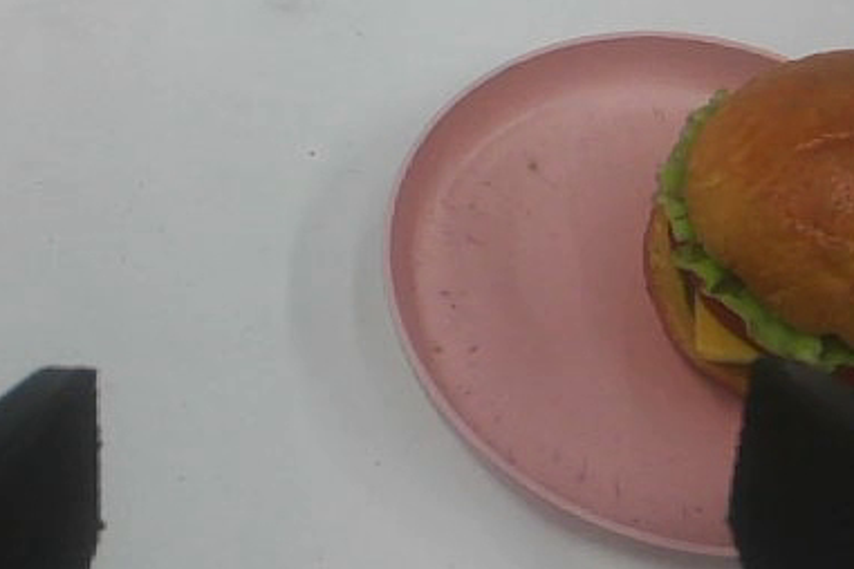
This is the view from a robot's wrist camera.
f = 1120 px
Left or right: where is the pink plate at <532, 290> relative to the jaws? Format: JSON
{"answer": "right"}

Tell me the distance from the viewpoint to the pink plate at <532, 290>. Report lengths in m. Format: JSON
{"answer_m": 0.400}

